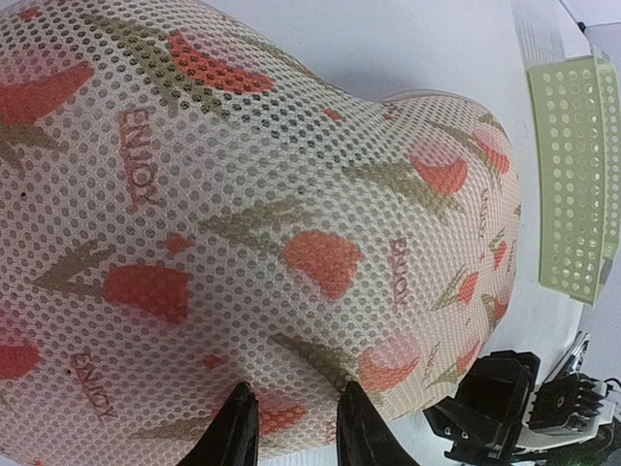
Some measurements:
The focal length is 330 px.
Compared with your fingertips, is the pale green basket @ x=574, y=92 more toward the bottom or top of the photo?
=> top
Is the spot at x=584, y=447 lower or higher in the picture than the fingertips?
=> lower
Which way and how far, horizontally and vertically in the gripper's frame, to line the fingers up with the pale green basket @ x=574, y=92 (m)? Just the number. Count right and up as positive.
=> 0.272, 0.109
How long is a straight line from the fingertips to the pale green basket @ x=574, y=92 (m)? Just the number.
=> 0.358
